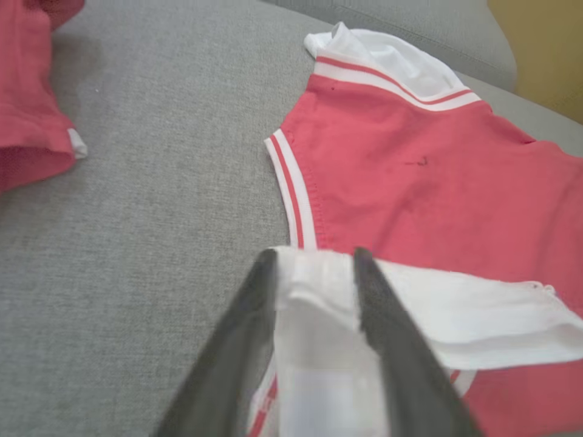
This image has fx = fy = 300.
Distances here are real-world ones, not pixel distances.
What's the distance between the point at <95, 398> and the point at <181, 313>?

0.041 m

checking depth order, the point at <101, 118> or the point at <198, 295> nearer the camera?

It looks like the point at <198, 295> is nearer.

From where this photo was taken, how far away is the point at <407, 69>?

Approximately 0.236 m.

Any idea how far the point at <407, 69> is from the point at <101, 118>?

That's roughly 0.217 m.

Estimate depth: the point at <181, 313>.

Its depth is about 0.126 m.

